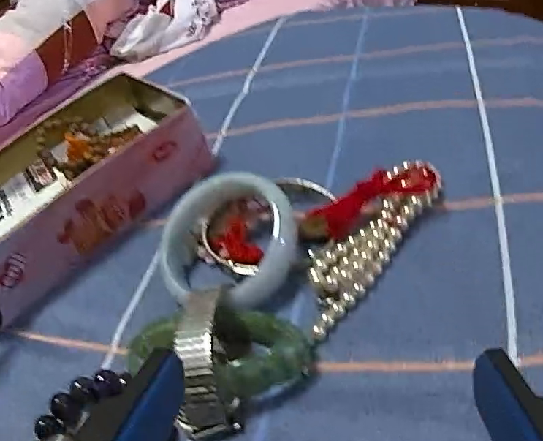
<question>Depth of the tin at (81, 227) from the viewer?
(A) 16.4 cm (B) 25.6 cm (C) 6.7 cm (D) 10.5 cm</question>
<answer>(B) 25.6 cm</answer>
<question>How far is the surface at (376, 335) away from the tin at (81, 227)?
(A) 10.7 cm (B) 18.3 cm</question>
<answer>(B) 18.3 cm</answer>
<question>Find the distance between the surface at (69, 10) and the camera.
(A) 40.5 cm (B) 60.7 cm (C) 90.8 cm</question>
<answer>(C) 90.8 cm</answer>
